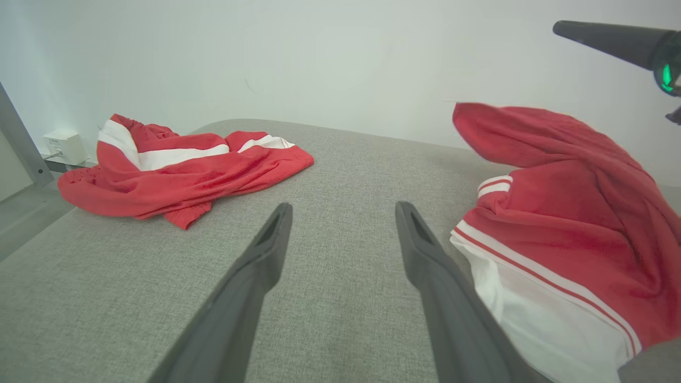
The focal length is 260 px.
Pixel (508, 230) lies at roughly 21.3 centimetres from the camera.
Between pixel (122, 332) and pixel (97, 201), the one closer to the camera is pixel (122, 332).
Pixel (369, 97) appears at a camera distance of 58.9 centimetres.
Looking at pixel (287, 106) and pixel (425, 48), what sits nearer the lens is pixel (425, 48).
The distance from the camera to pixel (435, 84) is 55.9 centimetres.
